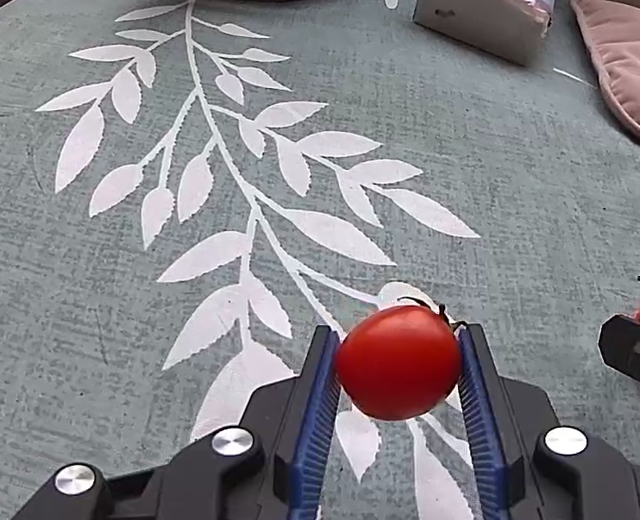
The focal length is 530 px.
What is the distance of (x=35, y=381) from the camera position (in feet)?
0.489

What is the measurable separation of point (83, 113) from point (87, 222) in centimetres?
6.8

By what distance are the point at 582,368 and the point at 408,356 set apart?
0.110m

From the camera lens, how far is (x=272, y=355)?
171 millimetres

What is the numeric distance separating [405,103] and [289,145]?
7.3 centimetres

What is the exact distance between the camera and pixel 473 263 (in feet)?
0.688

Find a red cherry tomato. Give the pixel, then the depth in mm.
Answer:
(400,370), 107 mm

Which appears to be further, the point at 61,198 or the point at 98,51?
the point at 98,51

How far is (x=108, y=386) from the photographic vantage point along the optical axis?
0.154 meters

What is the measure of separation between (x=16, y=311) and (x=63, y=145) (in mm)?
85

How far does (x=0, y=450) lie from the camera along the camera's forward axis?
13.1cm

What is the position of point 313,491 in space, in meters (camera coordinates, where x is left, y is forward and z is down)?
(0.002, 0.079, 0.037)

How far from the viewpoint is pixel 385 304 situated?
190mm

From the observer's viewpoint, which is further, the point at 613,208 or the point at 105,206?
the point at 613,208

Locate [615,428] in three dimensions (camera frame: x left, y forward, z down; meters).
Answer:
(-0.103, 0.164, 0.064)

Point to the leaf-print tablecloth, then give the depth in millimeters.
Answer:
[58, 325], 163 millimeters

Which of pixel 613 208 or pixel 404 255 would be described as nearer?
pixel 404 255

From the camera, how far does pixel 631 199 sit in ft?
0.813

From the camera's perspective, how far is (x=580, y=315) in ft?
0.647
